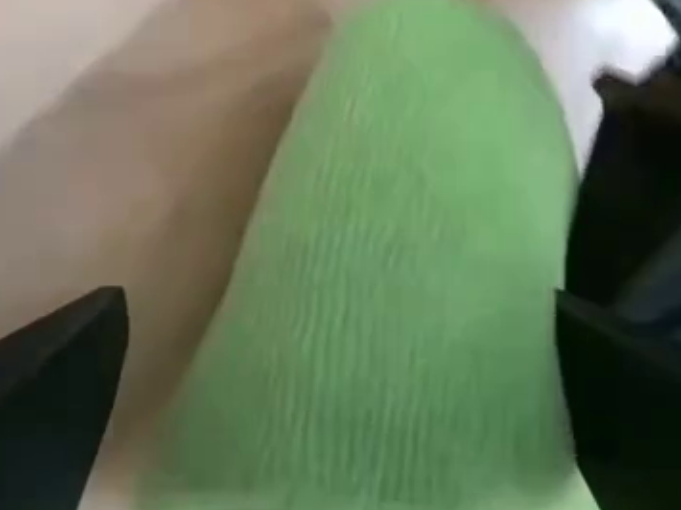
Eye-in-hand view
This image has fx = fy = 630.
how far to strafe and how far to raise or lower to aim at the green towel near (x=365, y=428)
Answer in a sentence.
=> Jog 0.001 m to the right and 0.004 m down.
